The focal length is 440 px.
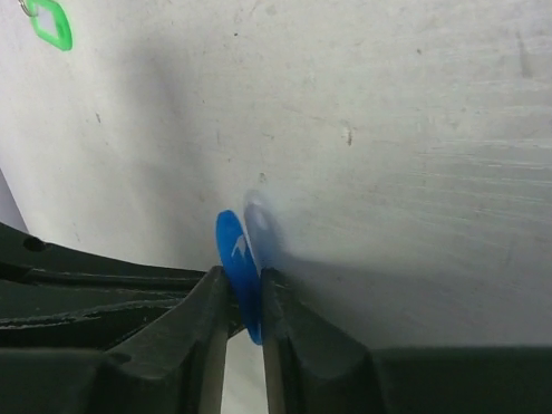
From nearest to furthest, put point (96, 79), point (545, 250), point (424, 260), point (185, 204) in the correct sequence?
point (545, 250) < point (424, 260) < point (185, 204) < point (96, 79)

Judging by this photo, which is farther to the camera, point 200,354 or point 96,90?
point 96,90

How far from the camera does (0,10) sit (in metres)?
0.294

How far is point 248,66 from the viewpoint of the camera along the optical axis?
119 millimetres

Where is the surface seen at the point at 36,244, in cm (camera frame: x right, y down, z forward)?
(-8.6, 1.4, 15.3)

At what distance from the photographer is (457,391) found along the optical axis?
32 millimetres

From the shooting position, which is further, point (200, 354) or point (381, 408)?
point (200, 354)

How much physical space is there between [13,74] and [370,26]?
1.130 ft

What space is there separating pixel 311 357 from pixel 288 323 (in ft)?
0.068

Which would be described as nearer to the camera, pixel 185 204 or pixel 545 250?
pixel 545 250

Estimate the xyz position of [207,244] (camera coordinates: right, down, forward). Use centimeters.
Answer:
(-2.8, 1.6, 18.0)

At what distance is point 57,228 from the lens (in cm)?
45.2

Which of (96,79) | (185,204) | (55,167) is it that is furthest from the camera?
(55,167)

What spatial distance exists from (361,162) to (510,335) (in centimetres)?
4.7

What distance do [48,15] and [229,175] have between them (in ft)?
0.493

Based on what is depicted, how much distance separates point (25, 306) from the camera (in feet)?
0.429

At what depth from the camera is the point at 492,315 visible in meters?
0.089

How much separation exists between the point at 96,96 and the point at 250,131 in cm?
12.4

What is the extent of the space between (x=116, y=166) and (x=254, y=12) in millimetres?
149

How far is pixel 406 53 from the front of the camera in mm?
83

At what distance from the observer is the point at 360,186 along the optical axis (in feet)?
0.341

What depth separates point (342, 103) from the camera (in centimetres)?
9.9

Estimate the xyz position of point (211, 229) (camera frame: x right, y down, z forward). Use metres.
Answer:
(-0.026, 0.009, 0.172)
